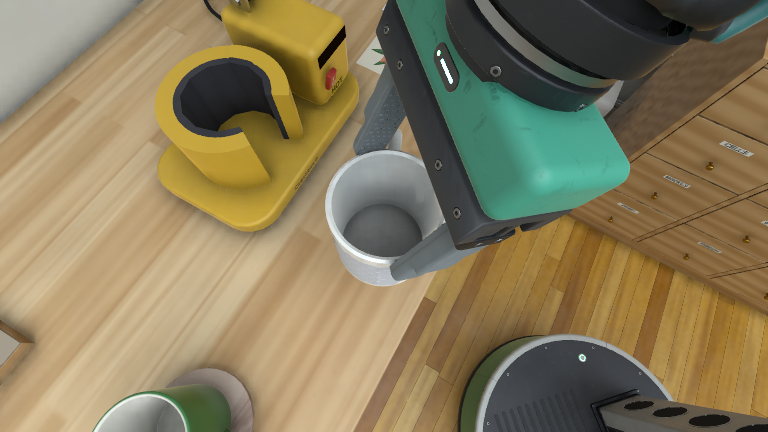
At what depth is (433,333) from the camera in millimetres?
1247

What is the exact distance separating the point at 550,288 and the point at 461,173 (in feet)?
4.467

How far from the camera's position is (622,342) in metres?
1.256

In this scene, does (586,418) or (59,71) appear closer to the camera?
(59,71)

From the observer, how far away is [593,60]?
8.9 centimetres

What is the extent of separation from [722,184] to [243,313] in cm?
121.1

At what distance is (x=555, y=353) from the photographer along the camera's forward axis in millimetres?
981

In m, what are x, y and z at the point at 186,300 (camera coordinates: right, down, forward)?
(-0.231, 0.099, 0.413)

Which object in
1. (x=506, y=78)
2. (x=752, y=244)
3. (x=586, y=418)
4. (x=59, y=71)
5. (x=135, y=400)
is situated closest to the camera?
(x=506, y=78)

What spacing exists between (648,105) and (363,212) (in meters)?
1.181

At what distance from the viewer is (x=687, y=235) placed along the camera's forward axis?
1168 mm

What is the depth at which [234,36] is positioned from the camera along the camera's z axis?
0.428 metres

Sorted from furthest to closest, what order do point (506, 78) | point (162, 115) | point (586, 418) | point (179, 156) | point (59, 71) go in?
point (586, 418), point (59, 71), point (179, 156), point (162, 115), point (506, 78)

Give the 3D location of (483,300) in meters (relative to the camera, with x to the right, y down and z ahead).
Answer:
(0.365, 0.310, 1.293)

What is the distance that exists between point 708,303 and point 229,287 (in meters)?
1.673

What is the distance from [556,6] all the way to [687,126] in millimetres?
1061

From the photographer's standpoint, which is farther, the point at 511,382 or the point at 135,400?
the point at 511,382

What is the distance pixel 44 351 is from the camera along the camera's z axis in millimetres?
389

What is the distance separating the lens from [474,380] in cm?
108.2

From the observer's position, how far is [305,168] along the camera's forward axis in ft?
1.470

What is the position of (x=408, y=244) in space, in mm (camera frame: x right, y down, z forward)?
(22, 25, 314)

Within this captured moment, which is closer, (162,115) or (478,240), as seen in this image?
(478,240)

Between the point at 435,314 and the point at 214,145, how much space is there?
1070 mm
